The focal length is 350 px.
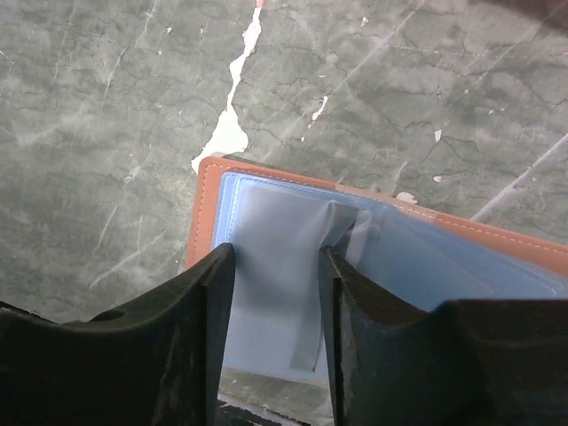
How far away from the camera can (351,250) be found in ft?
0.484

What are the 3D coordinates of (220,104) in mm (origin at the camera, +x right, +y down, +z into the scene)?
(-29, -44, 144)

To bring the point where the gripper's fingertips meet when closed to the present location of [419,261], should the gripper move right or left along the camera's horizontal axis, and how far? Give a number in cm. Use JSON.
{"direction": "right", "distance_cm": 5.7}

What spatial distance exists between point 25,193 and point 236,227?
10.6cm

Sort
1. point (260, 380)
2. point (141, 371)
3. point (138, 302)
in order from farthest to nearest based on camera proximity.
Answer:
point (260, 380) > point (138, 302) > point (141, 371)

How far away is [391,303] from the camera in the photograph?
8.3 centimetres

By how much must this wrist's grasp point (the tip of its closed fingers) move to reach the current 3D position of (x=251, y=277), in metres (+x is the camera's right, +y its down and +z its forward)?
(-0.014, 0.013, 0.008)

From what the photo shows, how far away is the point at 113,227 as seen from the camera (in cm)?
16.6

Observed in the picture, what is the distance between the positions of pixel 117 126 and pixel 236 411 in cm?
15.9

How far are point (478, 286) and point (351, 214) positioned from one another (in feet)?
0.206

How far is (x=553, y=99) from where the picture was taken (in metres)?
0.131

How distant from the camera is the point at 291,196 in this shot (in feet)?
0.475

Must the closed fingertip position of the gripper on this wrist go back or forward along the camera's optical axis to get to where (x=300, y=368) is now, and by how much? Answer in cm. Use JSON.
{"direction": "forward", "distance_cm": 2.4}

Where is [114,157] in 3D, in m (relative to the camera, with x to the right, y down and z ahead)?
(-0.079, -0.024, 0.156)

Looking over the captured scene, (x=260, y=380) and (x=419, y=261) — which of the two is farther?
(x=260, y=380)

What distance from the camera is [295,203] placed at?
14.5cm

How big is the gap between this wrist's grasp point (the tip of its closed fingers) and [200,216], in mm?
41

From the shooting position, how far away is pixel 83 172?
0.160 meters

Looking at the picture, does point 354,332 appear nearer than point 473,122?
Yes

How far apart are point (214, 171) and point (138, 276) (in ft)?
0.227

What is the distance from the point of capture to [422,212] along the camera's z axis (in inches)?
5.82

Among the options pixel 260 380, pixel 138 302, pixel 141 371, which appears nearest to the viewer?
pixel 141 371

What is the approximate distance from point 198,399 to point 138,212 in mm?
94

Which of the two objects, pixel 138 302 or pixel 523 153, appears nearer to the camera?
pixel 138 302

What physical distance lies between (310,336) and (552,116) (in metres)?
0.136

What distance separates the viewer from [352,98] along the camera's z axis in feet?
0.454

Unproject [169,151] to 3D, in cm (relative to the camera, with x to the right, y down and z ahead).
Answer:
(-5.3, -2.6, 15.2)
